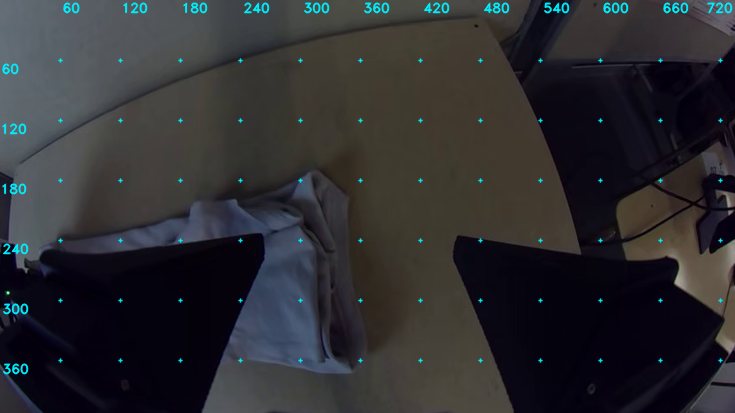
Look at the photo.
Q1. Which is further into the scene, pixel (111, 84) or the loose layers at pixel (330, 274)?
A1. The more distant is pixel (111, 84).

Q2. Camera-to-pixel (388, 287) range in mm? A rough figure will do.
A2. Maybe 315 mm.

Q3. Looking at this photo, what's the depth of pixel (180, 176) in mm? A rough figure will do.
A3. The camera is 348 mm from pixel (180, 176).

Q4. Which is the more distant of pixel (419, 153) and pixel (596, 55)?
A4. Pixel (596, 55), I'd say.

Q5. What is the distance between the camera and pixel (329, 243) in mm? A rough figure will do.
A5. It's 312 mm away.

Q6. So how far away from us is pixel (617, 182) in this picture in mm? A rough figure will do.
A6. About 524 mm.

